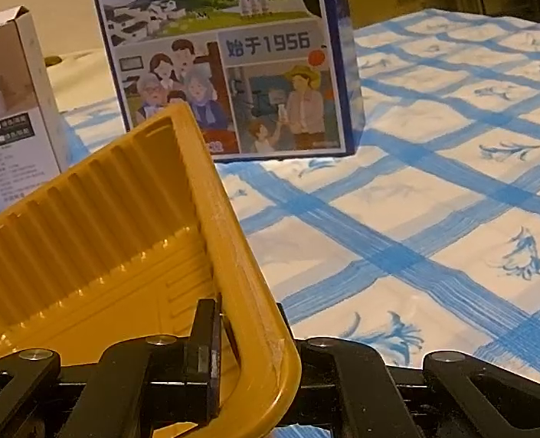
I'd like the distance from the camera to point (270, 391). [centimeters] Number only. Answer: 9.7
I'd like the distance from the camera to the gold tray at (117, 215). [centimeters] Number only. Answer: 32.7
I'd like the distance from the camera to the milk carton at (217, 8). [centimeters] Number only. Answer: 47.8
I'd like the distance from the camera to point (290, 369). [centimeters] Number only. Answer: 10.0
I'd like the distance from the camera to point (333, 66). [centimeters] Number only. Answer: 47.8
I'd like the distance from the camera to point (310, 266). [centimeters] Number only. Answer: 36.5
